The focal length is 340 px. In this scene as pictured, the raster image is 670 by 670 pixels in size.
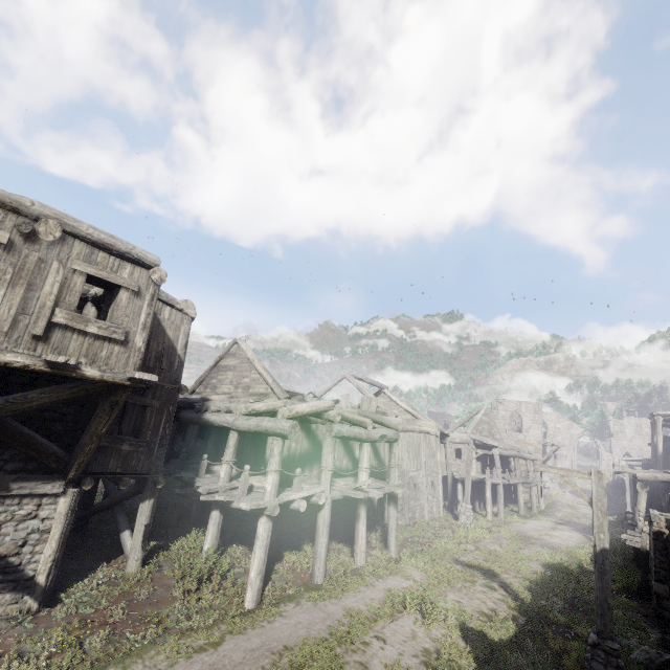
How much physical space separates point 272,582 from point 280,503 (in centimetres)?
283

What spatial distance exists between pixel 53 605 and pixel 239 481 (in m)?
5.23

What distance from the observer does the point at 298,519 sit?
13070 millimetres

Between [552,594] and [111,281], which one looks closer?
[111,281]

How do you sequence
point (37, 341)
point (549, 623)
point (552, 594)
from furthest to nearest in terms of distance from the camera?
point (552, 594)
point (549, 623)
point (37, 341)

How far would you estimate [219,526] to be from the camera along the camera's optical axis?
11.0 meters

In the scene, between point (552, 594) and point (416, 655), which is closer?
point (416, 655)

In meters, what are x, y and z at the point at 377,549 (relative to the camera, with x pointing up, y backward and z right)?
(-8.84, -13.83, 1.75)

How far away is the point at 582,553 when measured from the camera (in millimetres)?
17547

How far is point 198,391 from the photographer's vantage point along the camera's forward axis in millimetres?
19016

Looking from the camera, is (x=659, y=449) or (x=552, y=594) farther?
(x=659, y=449)

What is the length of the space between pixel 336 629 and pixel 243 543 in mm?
5942

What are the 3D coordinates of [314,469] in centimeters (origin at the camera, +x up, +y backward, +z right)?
(-572, -1424, -87)

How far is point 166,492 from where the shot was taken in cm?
1689

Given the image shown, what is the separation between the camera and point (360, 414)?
16859 mm

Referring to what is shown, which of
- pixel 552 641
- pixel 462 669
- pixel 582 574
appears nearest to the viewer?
pixel 462 669

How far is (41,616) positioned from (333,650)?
672cm

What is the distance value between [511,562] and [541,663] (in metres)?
7.21

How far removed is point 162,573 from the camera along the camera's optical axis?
33.0 ft

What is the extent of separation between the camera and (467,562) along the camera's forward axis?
14.0 m

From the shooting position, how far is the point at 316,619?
332 inches

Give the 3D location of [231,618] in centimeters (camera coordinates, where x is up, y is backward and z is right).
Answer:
(-695, -822, -253)

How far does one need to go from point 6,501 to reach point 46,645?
10.2ft
